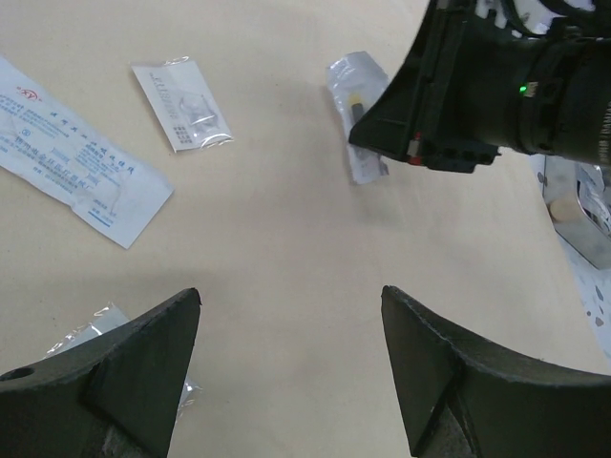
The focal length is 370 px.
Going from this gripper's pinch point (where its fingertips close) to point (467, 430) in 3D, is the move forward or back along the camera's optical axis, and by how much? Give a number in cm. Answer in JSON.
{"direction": "back", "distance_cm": 7.5}

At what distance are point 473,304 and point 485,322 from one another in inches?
0.84

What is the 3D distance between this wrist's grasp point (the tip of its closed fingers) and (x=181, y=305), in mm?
42

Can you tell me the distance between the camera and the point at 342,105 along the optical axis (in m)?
0.298

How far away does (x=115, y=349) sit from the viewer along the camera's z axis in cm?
8.6

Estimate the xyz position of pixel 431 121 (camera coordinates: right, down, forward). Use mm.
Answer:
(67, -62, 207)

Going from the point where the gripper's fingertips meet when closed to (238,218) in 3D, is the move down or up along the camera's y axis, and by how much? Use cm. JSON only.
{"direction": "up", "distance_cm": 3.3}

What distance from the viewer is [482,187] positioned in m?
0.421

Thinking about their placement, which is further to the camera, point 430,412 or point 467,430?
point 430,412

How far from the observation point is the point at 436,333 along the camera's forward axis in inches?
3.74

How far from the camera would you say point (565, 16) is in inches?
6.56

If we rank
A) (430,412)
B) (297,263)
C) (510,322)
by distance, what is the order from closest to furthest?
1. (430,412)
2. (297,263)
3. (510,322)

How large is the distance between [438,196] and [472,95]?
18.9cm

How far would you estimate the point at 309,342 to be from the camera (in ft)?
0.830

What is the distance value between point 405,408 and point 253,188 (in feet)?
0.620

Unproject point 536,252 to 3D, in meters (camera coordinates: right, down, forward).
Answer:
(0.265, 0.024, 0.436)

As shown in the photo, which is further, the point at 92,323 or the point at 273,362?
the point at 273,362

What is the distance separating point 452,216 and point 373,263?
126 mm

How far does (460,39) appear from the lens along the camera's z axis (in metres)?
0.193

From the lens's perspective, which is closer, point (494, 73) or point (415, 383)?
point (415, 383)

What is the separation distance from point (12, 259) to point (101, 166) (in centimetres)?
6.5

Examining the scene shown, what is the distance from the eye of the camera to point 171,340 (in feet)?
0.379

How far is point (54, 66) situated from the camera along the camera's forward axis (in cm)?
22.4

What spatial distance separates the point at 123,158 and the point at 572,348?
48.0cm

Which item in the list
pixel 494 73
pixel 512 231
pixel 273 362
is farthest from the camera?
pixel 512 231

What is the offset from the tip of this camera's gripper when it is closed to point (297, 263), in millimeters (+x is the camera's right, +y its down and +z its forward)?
(-2, -2, 119)

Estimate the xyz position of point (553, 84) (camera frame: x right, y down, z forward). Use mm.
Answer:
(107, -65, 162)
